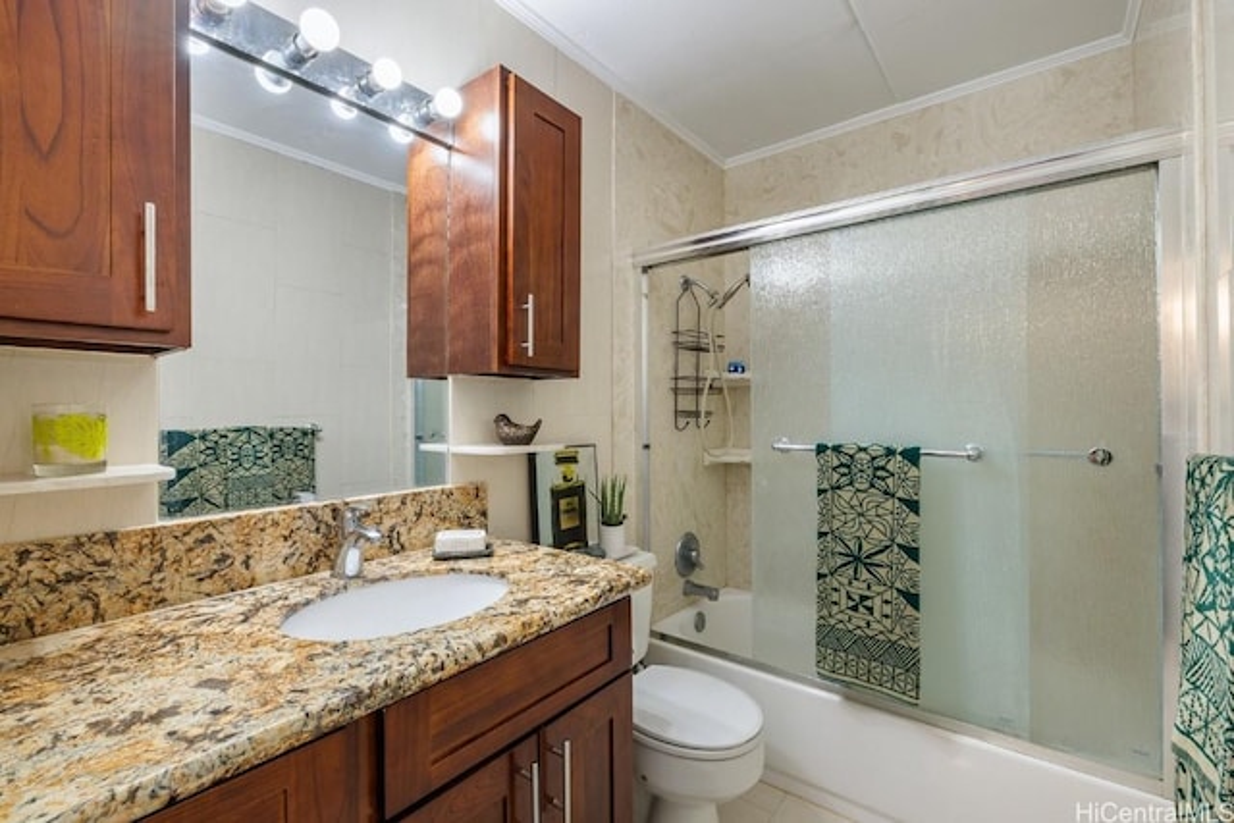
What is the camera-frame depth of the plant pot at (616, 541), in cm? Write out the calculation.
Edges: (615, 525), (615, 559)
True span across the line of sight ≈ 11.6 cm
Span in pixels = 559 − 525 = 34 px
Focal length ≈ 540 px
Depth = focal length × true span / span in pixels = 540 × 11.6 / 34 = 184.2 cm
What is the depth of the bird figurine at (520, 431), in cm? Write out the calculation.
Edges: (493, 421), (540, 429)
True span across the line of sight ≈ 13.7 cm
Span in pixels = √((540 − 493)² + (429 − 421)²) = 48 px
Depth = focal length × true span / span in pixels = 540 × 13.7 / 48 = 154.1 cm
